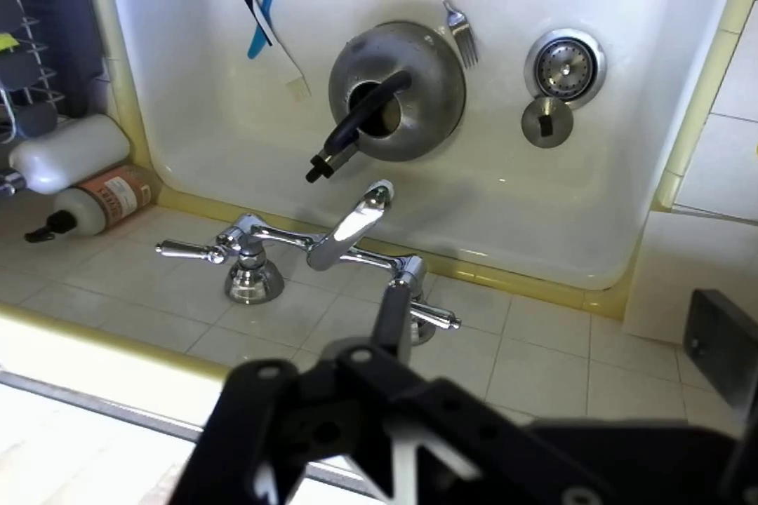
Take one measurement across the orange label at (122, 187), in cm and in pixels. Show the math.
True size ≈ 7.3 cm
Endpoints: (98, 203), (140, 176)
Size in pixels = √((140 − 98)² + (203 − 176)²) = 50 px
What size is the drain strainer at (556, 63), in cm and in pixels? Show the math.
True size ≈ 10.9 cm
Endpoints: (529, 55), (604, 78)
Size in pixels = √((604 − 529)² + (78 − 55)²) = 78 px
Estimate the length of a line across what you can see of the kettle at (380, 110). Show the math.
True size ≈ 17.9 cm
Endpoints: (363, 33), (392, 161)
Size in pixels = √((392 − 363)² + (161 − 33)²) = 131 px
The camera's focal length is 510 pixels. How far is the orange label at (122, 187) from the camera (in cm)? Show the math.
Distance = focal length × true size / size in pixels = 510 × 7.3 / 50 = 74.5 cm
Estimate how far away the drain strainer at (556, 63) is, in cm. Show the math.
Distance = focal length × true size / size in pixels = 510 × 10.9 / 78 = 71.3 cm
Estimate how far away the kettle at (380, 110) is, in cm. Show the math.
Distance = focal length × true size / size in pixels = 510 × 17.9 / 131 = 69.7 cm
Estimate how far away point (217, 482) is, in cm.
7.9
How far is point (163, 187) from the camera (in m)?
0.801
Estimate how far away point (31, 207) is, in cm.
75.8
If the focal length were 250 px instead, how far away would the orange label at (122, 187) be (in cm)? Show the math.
Distance = focal length × true size / size in pixels = 250 × 7.3 / 50 = 36.5 cm
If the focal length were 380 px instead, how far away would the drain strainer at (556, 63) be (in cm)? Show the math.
Distance = focal length × true size / size in pixels = 380 × 10.9 / 78 = 53.1 cm
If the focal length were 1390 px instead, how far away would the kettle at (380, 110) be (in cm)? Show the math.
Distance = focal length × true size / size in pixels = 1390 × 17.9 / 131 = 189.9 cm
